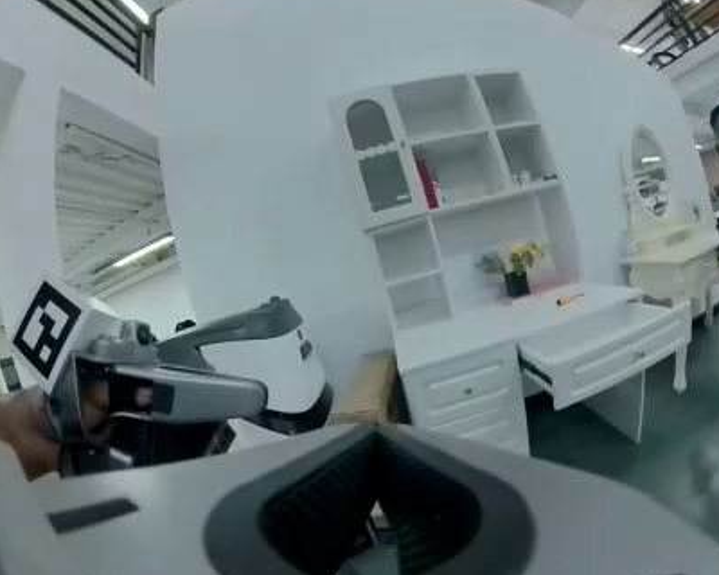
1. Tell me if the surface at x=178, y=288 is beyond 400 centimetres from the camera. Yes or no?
no
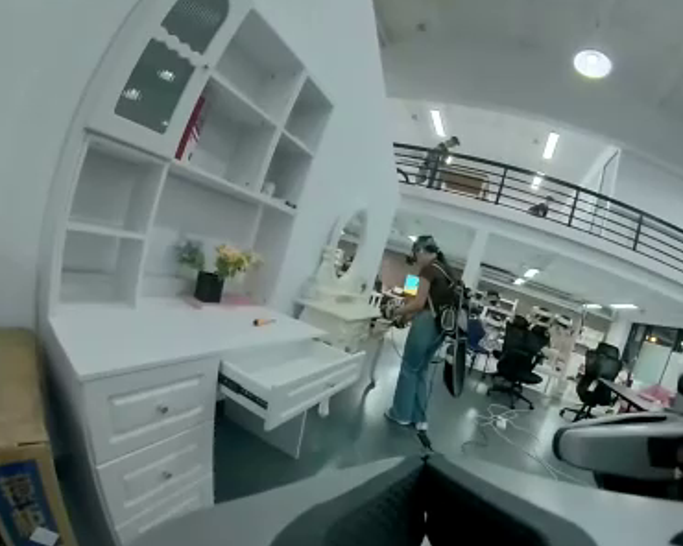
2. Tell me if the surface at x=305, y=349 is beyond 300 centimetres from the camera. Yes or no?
no
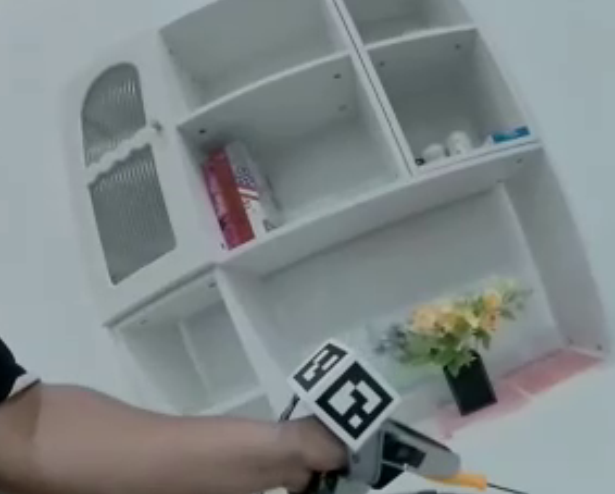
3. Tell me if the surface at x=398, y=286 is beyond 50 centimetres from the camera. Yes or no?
yes
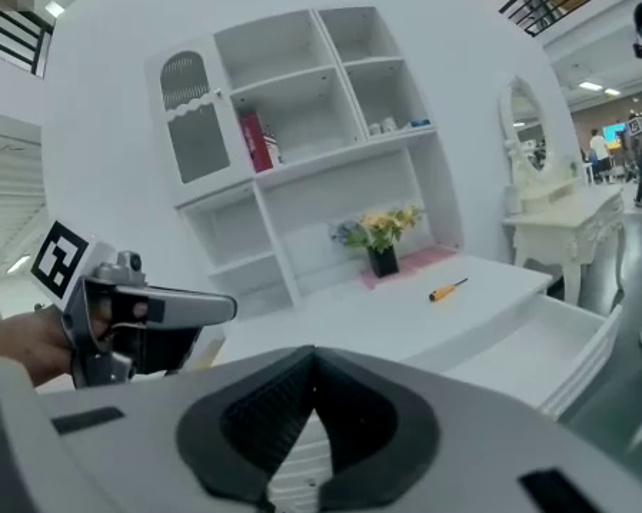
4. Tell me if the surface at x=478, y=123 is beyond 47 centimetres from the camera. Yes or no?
yes
